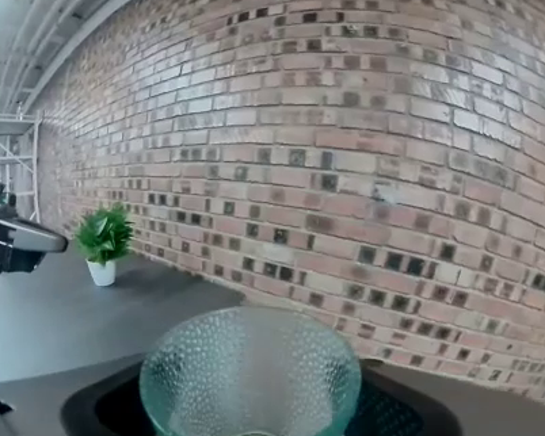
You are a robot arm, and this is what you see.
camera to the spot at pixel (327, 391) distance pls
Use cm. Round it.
6
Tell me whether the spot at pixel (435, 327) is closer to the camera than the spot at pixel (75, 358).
no
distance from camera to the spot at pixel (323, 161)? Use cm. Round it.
58
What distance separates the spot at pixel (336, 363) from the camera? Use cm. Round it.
7
